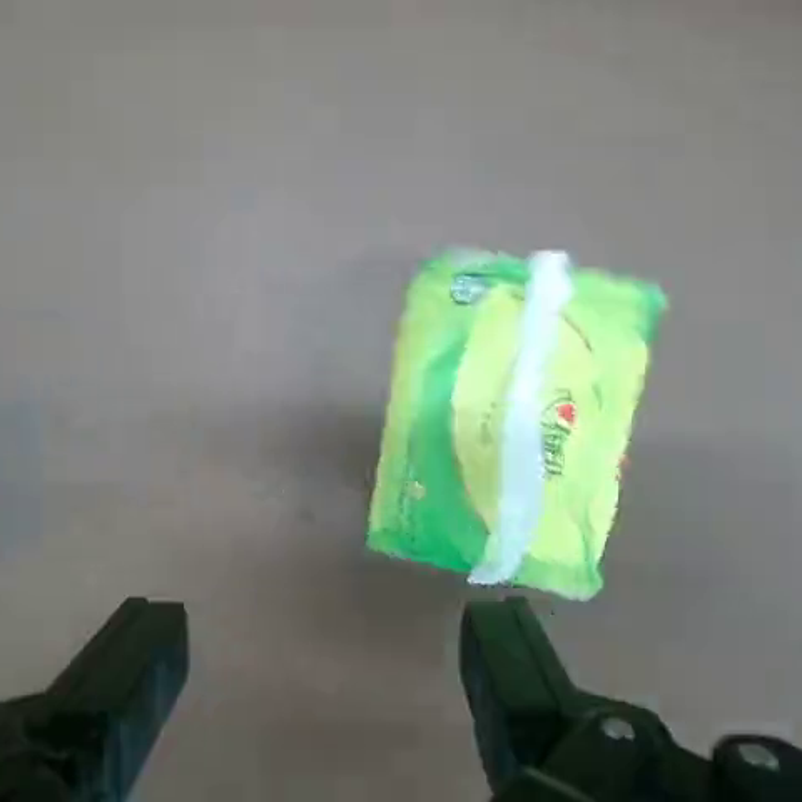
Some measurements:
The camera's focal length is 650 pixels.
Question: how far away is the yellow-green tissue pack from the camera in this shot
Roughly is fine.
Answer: Approx. 236 mm

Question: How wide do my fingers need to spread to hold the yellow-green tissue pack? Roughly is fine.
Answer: Approx. 99 mm

